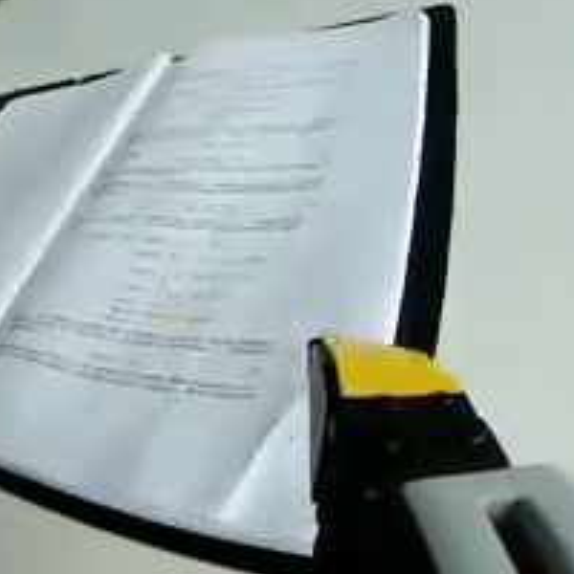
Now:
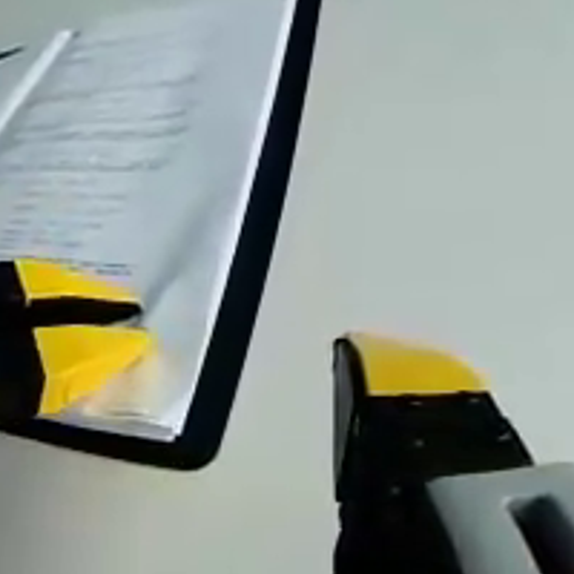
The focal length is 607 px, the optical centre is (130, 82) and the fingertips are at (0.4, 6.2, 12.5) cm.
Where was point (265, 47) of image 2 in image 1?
[404, 88]
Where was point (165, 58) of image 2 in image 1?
[289, 97]
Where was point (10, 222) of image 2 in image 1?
[119, 288]
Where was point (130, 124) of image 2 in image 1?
[256, 175]
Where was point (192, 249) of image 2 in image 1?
[344, 326]
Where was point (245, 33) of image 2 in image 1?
[378, 70]
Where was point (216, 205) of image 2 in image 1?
[369, 274]
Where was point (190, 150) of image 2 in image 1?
[331, 208]
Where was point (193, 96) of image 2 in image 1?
[328, 143]
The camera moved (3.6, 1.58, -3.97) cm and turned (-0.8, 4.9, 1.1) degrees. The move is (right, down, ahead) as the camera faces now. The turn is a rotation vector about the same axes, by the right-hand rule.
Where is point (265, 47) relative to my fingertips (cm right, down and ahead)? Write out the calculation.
Same point in image 1: (404, 88)
Lens distortion: too large to triangulate
Depth ≈ 33.8 cm
Right of the camera ≈ 7.7 cm
Down from the camera ≈ -2.0 cm
From the fingertips = (right, down, depth) - fingertips = (7.7, -2.0, 33.8) - (0.4, 6.2, 12.5) = (7.3, -8.2, 21.3) cm
Would closing now pinch that exact spot? no
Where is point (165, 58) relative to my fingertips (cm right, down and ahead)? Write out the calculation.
Same point in image 1: (289, 97)
Lens distortion: small
Corrected for the turn = (289, 97) rotated by (0.8, -4.9, -1.1) degrees = (235, 86)
Disparity in x = 235 - 165 = 70 px
Pixels from centre = 235 - 130 = 105 px
Depth = (focal length · move right - pixels from centre · move ahead) / disparity = (607 · 3.6 - 105 · (-3.97)) / 70 = (2185.2 - (-416.85)) / 70 = 2602.05 / 70 = 37.2 cm
Right of the camera = (x - centre x) · depth / focal length = (165 - 130) · 37.2 / 607 = 2.1 cm
Down from the camera = (y - centre y) · depth / focal length = (58 - 82) · 37.2 / 607 = -1.5 cm
From the fingertips = (right, down, depth) - fingertips = (2.1, -1.5, 37.2) - (0.4, 6.2, 12.5) = (1.7, -7.7, 24.7) cm
Would closing now pinch that exact spot? no
